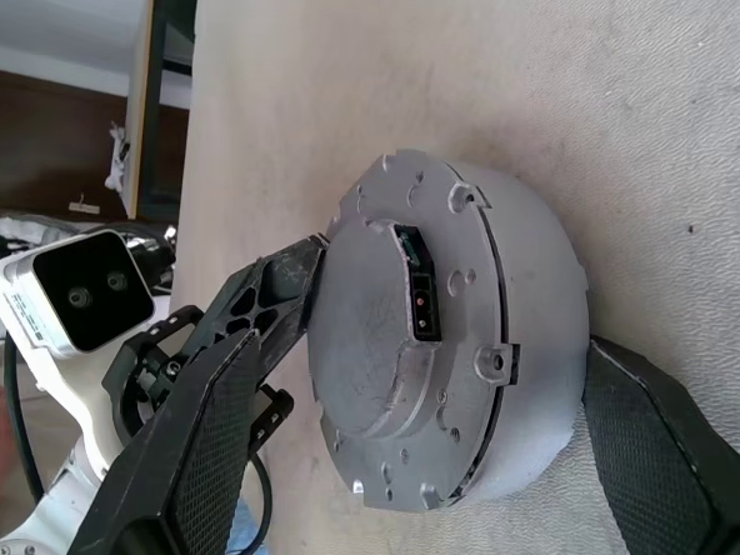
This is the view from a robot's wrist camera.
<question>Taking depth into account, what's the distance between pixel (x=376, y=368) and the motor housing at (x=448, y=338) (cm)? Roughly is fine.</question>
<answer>2</answer>
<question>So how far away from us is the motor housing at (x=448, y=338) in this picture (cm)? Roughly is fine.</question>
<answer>9</answer>
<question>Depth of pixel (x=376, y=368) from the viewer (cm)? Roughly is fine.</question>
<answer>11</answer>
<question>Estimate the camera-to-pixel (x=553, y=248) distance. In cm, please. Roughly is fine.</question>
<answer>9</answer>
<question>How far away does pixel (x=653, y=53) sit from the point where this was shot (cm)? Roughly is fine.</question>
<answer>10</answer>
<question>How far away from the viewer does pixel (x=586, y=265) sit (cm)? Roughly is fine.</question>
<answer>11</answer>
